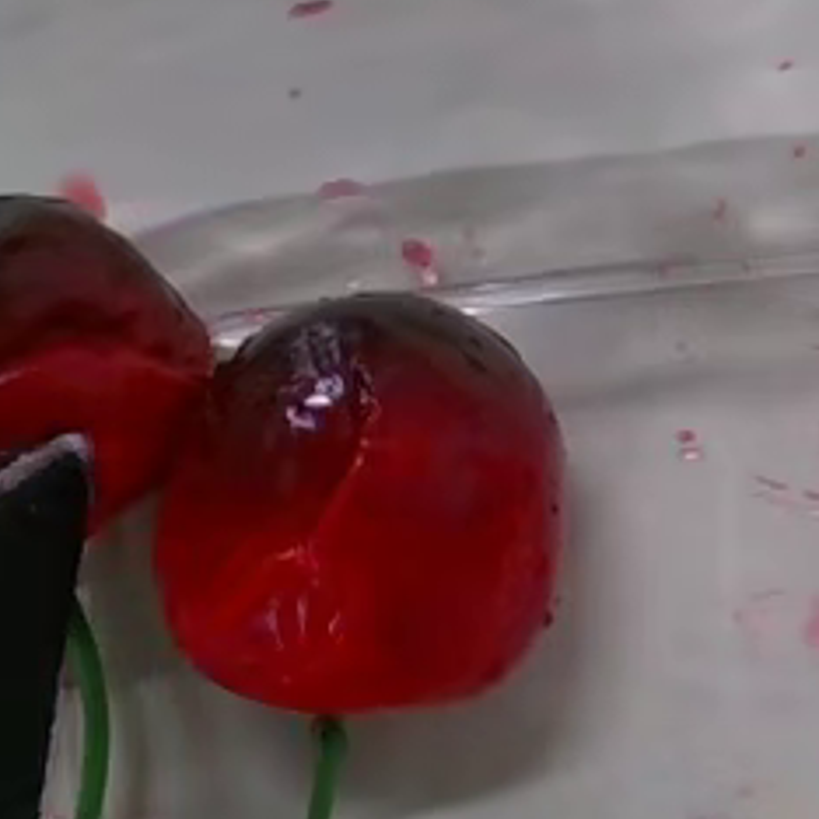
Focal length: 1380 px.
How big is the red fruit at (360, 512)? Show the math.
Actual span: about 3.3 cm
Endpoints: (360, 295), (360, 712)
Span in pixels = 712 - 295 = 417 px
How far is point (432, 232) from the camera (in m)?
0.125
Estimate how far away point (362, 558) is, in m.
0.096
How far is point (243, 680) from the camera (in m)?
0.098
